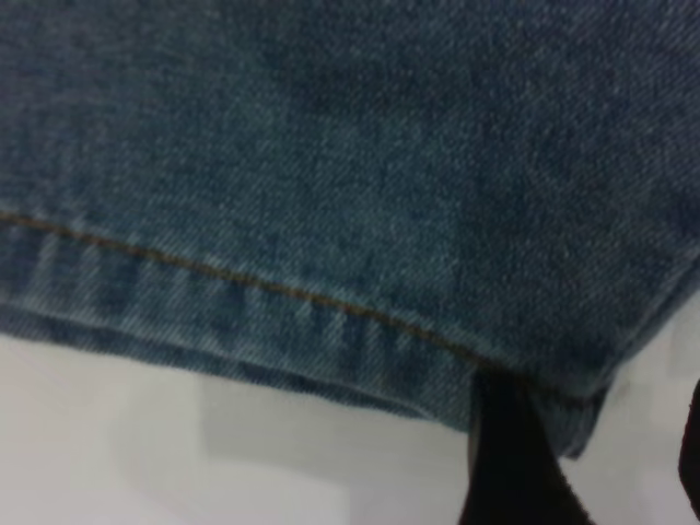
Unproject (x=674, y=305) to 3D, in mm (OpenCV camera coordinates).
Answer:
(56, 6, 119)

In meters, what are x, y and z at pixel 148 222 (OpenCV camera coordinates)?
(-0.039, -0.009, 0.124)

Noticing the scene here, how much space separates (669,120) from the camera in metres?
0.108

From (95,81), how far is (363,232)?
0.052 metres

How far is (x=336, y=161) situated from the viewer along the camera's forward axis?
119 mm

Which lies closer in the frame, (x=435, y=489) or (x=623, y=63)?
(x=623, y=63)

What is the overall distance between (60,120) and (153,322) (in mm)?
40

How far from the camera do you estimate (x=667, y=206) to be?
11.2 centimetres

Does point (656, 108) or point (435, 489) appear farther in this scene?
point (435, 489)

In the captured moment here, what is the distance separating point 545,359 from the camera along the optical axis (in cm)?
12.3

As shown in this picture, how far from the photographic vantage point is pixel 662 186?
111 millimetres

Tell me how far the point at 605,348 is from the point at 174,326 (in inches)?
3.16

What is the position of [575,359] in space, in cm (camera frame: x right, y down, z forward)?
(4.0, 1.6, 12.2)

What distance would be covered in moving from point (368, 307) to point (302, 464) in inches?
1.60

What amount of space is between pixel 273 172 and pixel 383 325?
0.115ft

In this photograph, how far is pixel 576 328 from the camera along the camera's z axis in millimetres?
121

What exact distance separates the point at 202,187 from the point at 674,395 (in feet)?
0.332

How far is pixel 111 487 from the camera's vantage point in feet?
0.474

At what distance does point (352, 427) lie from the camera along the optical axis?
5.54 inches

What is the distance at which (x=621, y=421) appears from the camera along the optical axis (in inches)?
5.43
